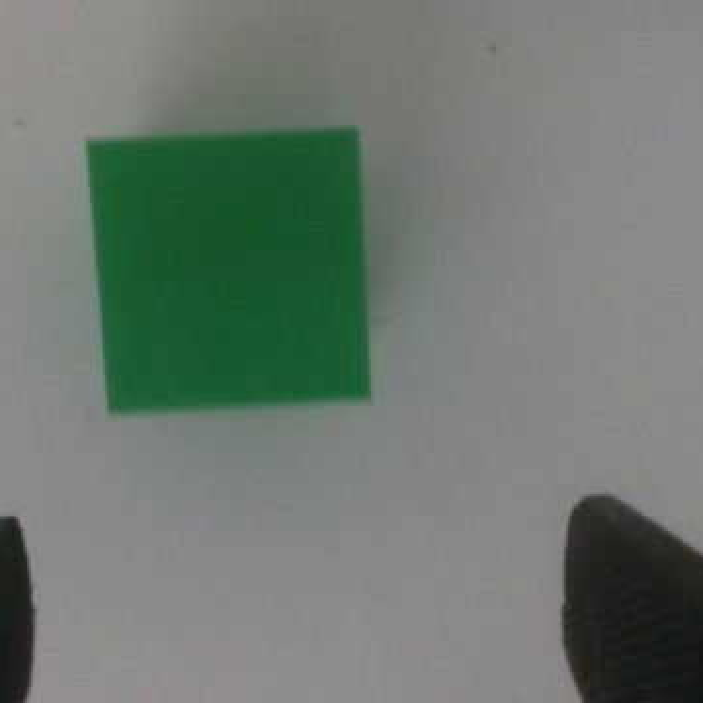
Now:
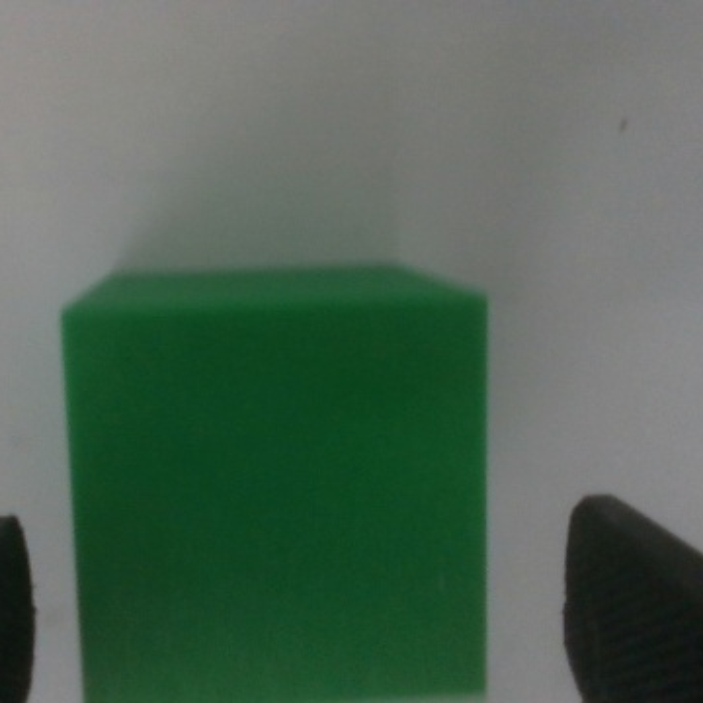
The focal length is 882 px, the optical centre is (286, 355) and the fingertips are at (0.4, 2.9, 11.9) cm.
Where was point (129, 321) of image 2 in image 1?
[132, 149]
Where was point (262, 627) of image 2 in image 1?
[218, 354]
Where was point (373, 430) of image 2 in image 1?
[288, 226]
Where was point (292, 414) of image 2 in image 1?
[233, 212]
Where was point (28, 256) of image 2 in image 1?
[66, 150]
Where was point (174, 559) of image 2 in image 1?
[158, 304]
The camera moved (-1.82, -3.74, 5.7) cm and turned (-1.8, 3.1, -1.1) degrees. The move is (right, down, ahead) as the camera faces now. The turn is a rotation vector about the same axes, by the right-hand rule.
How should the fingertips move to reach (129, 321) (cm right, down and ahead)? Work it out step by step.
Match in image 1: (132, 149)
Lens distortion: small
With the camera's turn undone = (132, 149) rotated by (1.8, -3.1, 1.1) degrees = (85, 114)
Disparity in y = 114 - 321 = -207 px
Pixels from centre = 114 - 355 = -241 px
Depth = (focal length * move down - pixels from centre * move ahead) / disparity = (882 * (-3.74) - (-241) * 5.7) / (-207) = (-3298.68 - (-1373.7)) / (-207) = -1924.98 / (-207) = 9.3 cm
Right of the camera = (x - centre x) * depth / focal length = (129 - 286) * 9.3 / 882 = -1.7 cm
Down from the camera = (y - centre y) * depth / focal length = (321 - 355) * 9.3 / 882 = -0.4 cm
From the fingertips = (right, down, depth) - fingertips = (-1.7, -0.4, 9.3) - (0.4, 2.9, 11.9) = (-2.1, -3.3, -2.6) cm
Between the fingers? no
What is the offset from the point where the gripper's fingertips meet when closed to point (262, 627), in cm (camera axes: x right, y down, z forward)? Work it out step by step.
Match in image 1: (218, 354)
Lens distortion: small
With the camera's turn undone = (218, 354) rotated by (1.8, -3.1, 1.1) degrees = (170, 324)
Disparity in y = 324 - 627 = -303 px
Pixels from centre = 324 - 355 = -31 px
Depth = (focal length * move down - pixels from centre * move ahead) / disparity = (882 * (-3.74) - (-31) * 5.7) / (-303) = (-3298.68 - (-176.7)) / (-303) = -3121.98 / (-303) = 10.3 cm
Right of the camera = (x - centre x) * depth / focal length = (262 - 286) * 10.3 / 882 = -0.3 cm
Down from the camera = (y - centre y) * depth / focal length = (627 - 355) * 10.3 / 882 = 3.2 cm
From the fingertips = (right, down, depth) - fingertips = (-0.3, 3.2, 10.3) - (0.4, 2.9, 11.9) = (-0.7, 0.3, -1.6) cm
Between the fingers? yes
